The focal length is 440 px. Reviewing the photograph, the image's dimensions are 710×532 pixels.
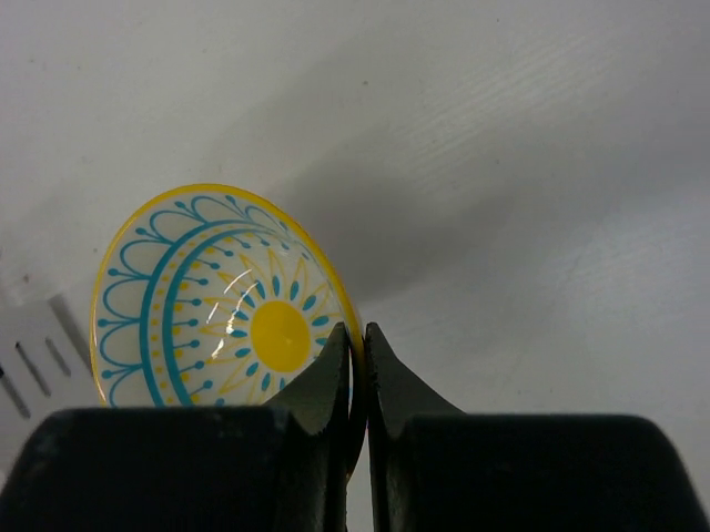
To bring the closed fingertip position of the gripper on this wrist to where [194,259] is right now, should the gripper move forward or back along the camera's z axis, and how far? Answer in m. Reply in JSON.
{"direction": "forward", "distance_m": 0.026}

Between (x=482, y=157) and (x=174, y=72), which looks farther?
(x=174, y=72)

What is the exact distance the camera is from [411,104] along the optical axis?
8.05 inches

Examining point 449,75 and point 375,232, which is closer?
point 449,75

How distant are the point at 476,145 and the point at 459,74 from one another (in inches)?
1.27

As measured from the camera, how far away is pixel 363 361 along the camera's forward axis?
12.3 cm

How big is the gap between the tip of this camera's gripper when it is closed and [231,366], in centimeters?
7.0

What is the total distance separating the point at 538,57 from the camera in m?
0.18

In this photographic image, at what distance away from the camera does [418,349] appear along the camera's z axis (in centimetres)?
23.5

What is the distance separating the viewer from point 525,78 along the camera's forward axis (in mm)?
188

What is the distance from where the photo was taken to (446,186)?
0.21 m

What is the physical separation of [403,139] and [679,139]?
0.12m

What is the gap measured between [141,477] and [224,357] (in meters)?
0.16

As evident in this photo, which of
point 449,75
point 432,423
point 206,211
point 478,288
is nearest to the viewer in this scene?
point 432,423

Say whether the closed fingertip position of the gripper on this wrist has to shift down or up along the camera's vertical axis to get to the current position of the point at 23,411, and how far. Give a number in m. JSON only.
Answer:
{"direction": "down", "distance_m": 0.063}

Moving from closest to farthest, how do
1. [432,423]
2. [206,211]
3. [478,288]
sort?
[432,423] < [206,211] < [478,288]

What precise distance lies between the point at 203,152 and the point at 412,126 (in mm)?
117

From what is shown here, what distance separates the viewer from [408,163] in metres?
0.21

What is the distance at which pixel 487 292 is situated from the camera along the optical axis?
0.22 metres

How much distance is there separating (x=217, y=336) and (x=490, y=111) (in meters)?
0.16

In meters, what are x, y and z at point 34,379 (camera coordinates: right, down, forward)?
(-0.201, 0.065, 0.264)

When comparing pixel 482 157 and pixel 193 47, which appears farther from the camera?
pixel 193 47

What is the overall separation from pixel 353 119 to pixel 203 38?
3.61 inches

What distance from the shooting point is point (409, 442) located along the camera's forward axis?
3.9cm

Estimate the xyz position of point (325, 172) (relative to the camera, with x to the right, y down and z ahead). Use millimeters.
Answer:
(-20, -52, 224)

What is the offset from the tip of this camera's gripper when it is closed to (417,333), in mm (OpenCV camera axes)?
(30, 14, 83)

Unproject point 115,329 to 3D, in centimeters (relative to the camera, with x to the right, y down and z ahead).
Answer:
(-9.8, 2.2, 17.0)
